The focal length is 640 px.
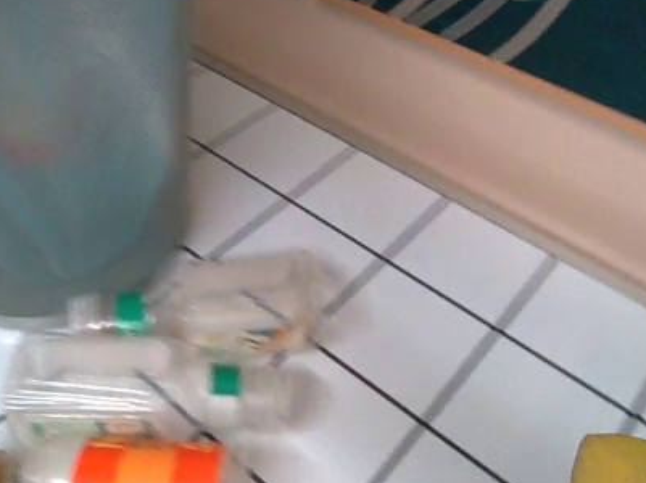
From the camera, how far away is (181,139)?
0.417 meters

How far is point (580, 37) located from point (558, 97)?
0.048m

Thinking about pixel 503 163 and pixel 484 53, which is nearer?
pixel 484 53

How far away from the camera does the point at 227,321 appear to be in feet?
1.369

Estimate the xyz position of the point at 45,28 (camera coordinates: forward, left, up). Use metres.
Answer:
(0.264, 0.120, 0.093)

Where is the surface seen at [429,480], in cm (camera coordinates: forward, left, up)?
(39.3, -6.3, -14.4)

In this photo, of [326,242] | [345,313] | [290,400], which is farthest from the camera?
[326,242]

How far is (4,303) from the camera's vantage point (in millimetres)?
404

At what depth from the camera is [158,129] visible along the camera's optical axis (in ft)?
1.229

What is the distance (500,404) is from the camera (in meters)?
0.434

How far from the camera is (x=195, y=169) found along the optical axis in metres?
0.565

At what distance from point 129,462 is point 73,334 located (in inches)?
4.16

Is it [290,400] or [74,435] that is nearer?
[74,435]

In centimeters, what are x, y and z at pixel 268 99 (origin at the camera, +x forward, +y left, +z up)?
(65.2, 5.7, 14.6)

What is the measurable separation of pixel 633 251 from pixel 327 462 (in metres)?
0.311

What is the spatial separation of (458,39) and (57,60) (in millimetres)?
352

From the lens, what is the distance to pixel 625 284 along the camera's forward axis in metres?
0.525

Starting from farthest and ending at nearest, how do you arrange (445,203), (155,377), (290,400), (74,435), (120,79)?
(445,203) → (290,400) → (155,377) → (74,435) → (120,79)

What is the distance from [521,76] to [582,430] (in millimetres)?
266

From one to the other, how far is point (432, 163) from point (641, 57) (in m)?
0.201

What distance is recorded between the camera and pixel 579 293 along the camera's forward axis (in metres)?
0.510

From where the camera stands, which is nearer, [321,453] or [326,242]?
[321,453]

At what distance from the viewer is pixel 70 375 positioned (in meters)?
0.365
